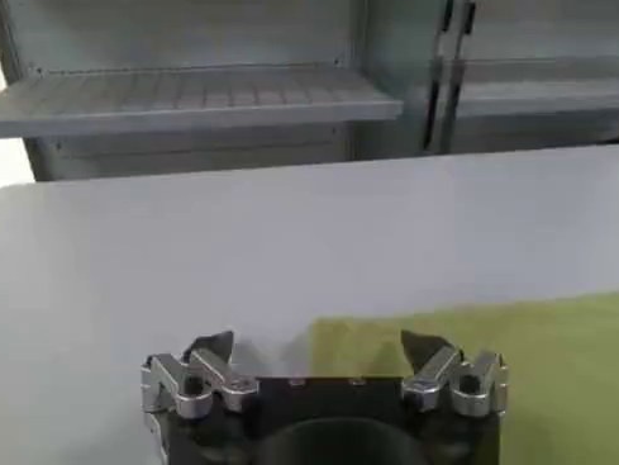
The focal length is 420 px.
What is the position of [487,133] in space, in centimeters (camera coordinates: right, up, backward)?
(58.1, 32.2, -138.6)

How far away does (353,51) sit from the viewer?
1.18 metres

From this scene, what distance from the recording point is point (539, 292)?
267 mm

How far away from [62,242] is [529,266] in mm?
334

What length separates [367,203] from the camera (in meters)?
0.36

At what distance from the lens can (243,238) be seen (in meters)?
0.31

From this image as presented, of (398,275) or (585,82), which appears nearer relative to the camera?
(398,275)

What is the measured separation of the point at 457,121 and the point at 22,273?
132.4 cm

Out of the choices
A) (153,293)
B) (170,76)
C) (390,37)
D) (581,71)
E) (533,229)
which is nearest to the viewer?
(153,293)

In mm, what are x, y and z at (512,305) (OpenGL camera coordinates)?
(120, -44, -251)

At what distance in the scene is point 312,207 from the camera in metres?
0.36

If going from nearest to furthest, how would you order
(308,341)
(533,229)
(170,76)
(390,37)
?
1. (308,341)
2. (533,229)
3. (390,37)
4. (170,76)

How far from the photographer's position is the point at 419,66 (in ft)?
2.74

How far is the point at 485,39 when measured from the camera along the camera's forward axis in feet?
4.12

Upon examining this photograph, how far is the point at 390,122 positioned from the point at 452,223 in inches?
27.90

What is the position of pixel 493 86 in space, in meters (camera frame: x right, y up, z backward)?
(0.451, 0.359, -1.047)

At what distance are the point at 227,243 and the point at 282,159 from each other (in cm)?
99.2

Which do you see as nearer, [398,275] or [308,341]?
[308,341]

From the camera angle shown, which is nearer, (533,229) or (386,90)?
(533,229)

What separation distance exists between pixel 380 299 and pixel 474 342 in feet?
0.19

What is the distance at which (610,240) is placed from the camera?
323mm

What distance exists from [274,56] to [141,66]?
36.0cm

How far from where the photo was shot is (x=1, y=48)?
3.238ft
